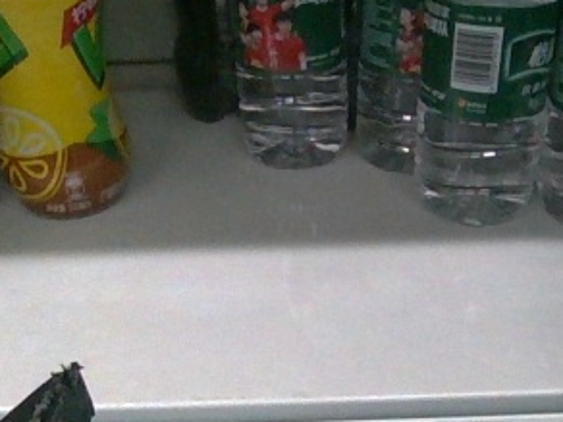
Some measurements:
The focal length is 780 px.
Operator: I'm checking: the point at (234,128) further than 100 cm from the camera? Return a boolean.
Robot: False
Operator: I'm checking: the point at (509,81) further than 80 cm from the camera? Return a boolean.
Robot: False
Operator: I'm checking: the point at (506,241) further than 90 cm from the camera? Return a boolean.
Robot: False
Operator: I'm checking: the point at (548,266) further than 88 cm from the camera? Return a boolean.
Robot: False
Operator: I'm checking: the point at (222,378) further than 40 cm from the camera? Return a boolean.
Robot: False
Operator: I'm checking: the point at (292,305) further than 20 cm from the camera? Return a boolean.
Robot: True
